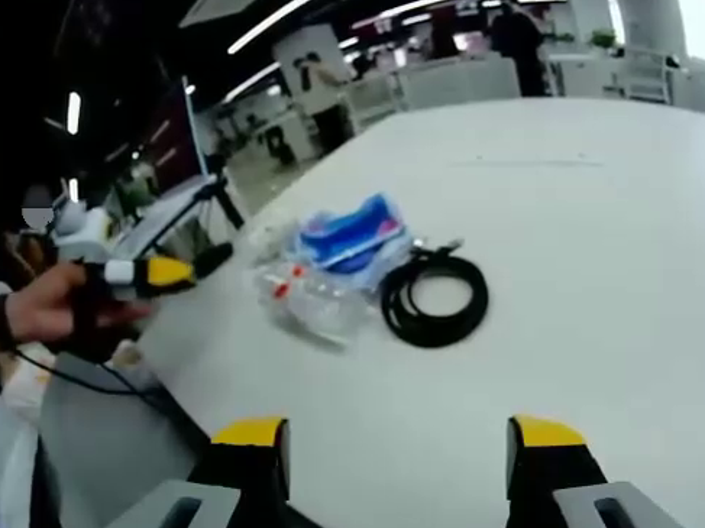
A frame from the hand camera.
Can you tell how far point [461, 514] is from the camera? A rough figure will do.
13 cm

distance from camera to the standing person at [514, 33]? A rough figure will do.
175 cm

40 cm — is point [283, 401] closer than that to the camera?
yes

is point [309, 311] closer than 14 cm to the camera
no

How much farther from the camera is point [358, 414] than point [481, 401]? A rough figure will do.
3 cm

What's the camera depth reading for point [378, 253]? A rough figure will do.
38 cm

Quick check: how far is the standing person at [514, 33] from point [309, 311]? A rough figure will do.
280 cm

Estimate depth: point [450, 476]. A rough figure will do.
16 cm

